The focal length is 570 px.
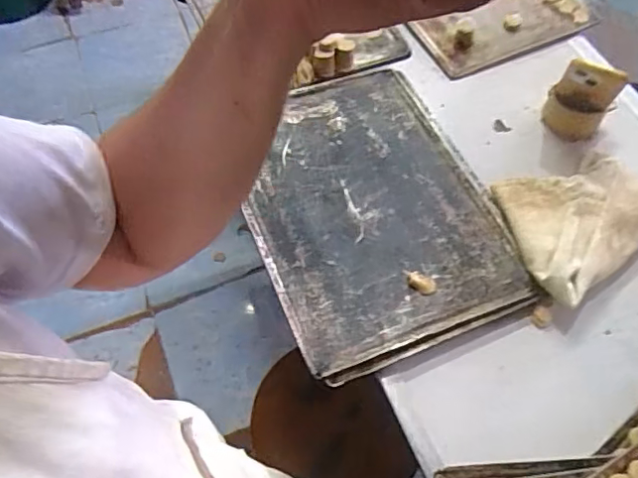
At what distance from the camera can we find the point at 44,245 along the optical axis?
0.306 metres

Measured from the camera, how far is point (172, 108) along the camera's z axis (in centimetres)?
29.8

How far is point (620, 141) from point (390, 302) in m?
0.518

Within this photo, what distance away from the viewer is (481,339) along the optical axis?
0.723 m

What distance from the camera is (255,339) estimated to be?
1.566m

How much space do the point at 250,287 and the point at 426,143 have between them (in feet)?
2.852

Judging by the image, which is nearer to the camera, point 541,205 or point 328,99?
point 541,205

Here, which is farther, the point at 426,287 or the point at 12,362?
the point at 426,287

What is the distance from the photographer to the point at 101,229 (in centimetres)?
34.2

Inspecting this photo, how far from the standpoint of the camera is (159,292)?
1.635 metres

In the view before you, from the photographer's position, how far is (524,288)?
752mm

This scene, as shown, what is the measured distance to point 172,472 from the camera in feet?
1.242

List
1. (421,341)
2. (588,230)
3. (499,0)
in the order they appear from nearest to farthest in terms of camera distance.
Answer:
(421,341), (588,230), (499,0)

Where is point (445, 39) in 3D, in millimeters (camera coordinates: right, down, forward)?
(234, -372, 1059)

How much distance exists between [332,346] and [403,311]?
105 millimetres

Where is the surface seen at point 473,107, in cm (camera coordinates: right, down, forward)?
(26.0, -22.1, 95.6)

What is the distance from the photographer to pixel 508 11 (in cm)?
108.5

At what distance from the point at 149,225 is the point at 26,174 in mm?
85

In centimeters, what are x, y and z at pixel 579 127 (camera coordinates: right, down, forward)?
(41.4, -17.7, 90.3)

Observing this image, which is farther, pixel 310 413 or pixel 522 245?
pixel 310 413

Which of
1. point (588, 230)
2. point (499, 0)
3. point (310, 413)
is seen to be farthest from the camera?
point (499, 0)

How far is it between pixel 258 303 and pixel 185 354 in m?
0.241

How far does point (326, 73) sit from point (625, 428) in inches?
26.40
